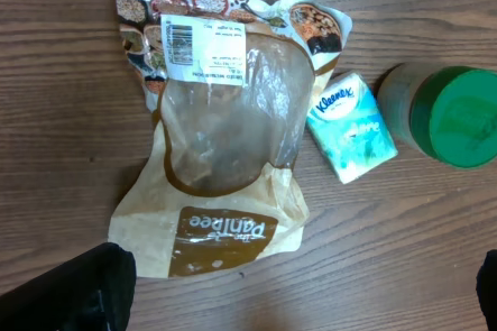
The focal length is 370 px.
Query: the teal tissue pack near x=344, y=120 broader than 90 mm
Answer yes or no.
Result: No.
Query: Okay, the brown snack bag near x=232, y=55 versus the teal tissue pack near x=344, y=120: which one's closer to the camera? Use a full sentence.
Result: Between the brown snack bag near x=232, y=55 and the teal tissue pack near x=344, y=120, the one closer to the camera is the brown snack bag.
